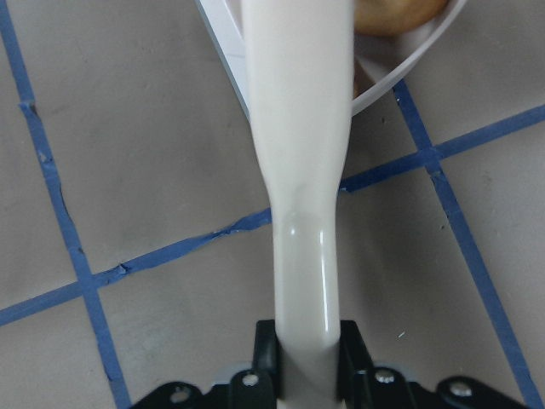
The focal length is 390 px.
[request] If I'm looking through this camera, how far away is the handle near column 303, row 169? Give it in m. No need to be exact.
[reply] 0.14
